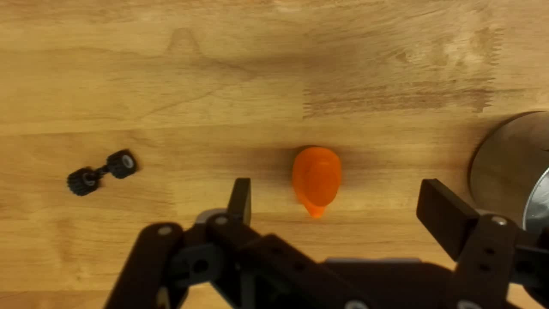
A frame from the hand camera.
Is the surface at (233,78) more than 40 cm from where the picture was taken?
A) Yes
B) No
B
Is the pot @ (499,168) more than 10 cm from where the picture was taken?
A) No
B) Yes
B
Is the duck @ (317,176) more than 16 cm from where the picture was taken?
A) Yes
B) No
A
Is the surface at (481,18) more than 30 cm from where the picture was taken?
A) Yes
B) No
B
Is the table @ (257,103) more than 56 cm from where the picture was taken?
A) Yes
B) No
B
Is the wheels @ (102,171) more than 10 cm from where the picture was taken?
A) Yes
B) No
A
